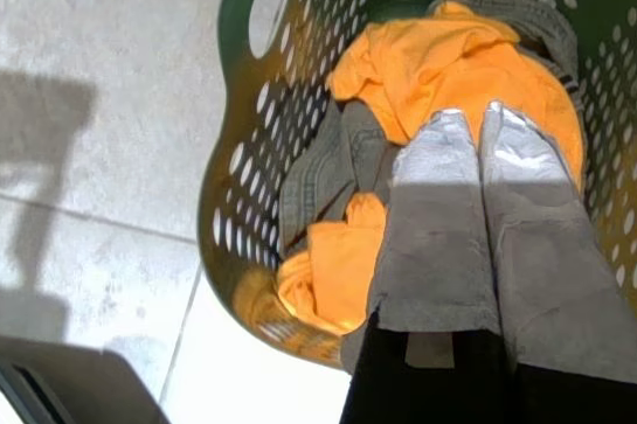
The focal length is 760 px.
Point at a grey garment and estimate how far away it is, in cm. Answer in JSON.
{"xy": [340, 168], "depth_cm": 62.0}
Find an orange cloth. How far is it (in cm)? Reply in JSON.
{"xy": [434, 63], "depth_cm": 63.6}
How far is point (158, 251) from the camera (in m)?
0.710
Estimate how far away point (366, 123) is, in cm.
65.1
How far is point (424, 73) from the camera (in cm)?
63.6
